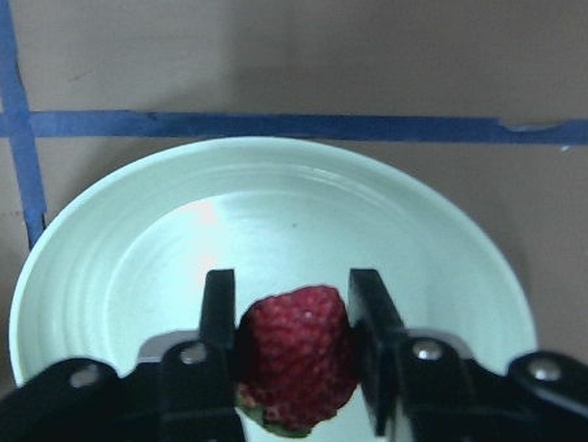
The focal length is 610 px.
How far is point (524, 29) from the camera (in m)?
0.20
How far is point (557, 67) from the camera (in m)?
0.20
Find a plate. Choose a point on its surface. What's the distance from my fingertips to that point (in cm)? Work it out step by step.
Where the fingertips would meet: at (294, 303), depth ≈ 15.9 cm
Plate: at (288, 212), depth ≈ 22.2 cm
Ahead = object depth − fingertip depth = 22.2 − 15.9 = 6.3 cm
Right of the fingertips ≈ 0.2 cm
Down from the fingertips ≈ -1.8 cm
Total distance = √(ahead² + right² + down²) = √(6.3² + 0.2² + (-1.8)²) = 6.6 cm
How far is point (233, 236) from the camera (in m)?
0.23
